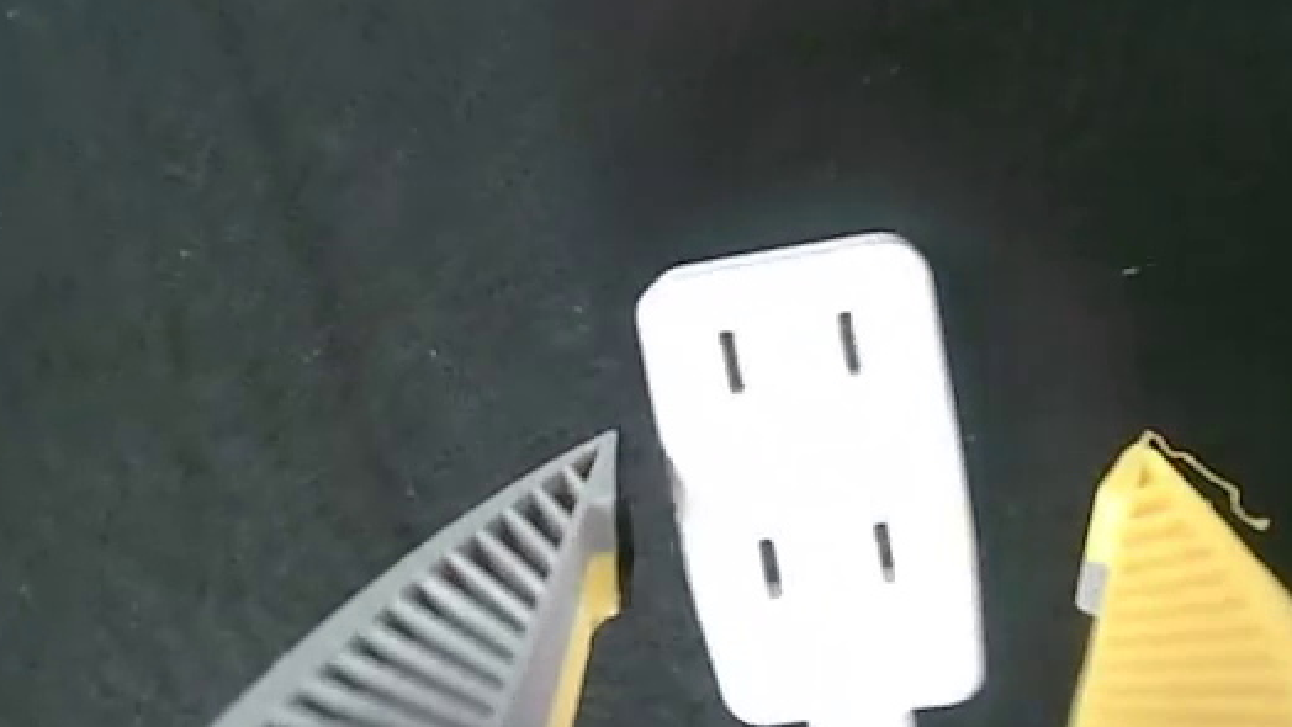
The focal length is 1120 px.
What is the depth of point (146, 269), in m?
0.143
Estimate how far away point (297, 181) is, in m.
0.141
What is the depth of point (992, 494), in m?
0.143
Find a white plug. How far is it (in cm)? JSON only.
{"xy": [797, 365], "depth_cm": 11.0}
